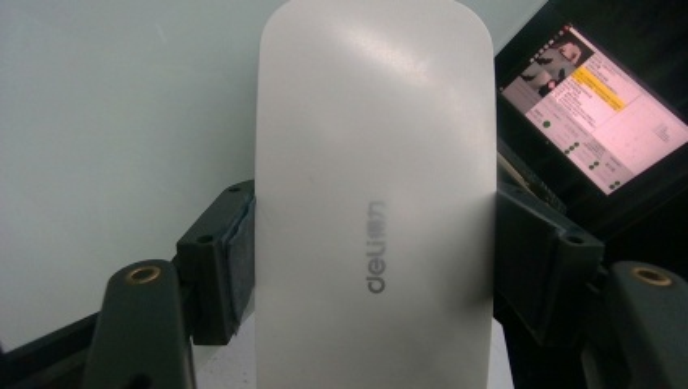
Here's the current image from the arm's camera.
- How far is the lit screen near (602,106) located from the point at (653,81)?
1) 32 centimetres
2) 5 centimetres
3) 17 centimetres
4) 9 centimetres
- 3) 17 centimetres
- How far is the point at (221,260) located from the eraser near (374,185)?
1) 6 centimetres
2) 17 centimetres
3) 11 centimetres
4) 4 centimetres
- 4) 4 centimetres
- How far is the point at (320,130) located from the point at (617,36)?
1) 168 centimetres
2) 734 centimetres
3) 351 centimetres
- 1) 168 centimetres
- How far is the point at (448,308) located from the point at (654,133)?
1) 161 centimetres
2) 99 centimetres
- 1) 161 centimetres
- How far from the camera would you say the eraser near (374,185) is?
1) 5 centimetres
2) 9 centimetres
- 2) 9 centimetres
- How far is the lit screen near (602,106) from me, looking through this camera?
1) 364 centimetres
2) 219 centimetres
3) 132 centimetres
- 3) 132 centimetres
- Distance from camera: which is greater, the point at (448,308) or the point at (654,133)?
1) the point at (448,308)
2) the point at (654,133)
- 2) the point at (654,133)
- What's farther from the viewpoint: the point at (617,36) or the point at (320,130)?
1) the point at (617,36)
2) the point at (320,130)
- 1) the point at (617,36)
